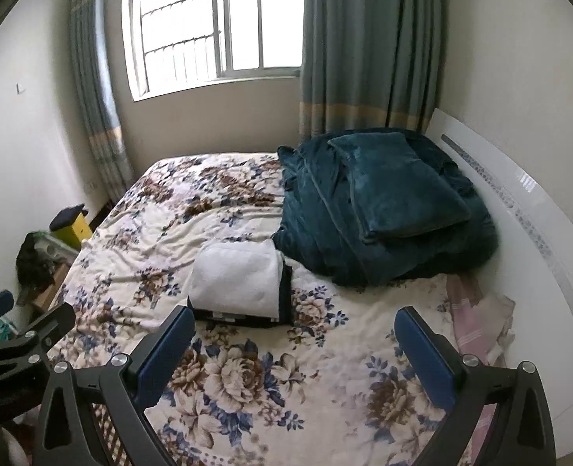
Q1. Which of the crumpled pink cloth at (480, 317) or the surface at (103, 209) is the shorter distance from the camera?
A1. the crumpled pink cloth at (480, 317)

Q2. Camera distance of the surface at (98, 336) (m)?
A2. 0.596 metres

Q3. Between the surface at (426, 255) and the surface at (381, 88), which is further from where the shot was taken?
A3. the surface at (381, 88)

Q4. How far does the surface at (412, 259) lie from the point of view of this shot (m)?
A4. 0.729 metres

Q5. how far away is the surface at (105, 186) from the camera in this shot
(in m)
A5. 1.895 metres

